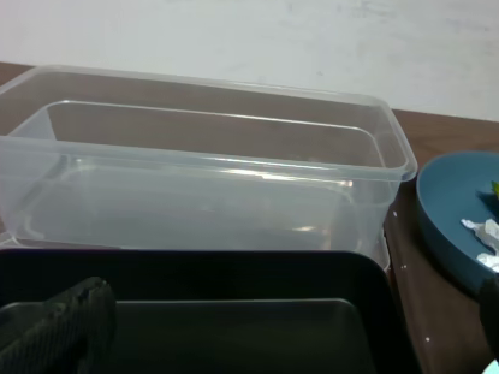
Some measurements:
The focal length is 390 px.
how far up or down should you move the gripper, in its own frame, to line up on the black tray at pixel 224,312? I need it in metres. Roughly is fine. 0.14m down.
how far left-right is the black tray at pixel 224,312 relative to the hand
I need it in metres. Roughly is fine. 0.05m left.
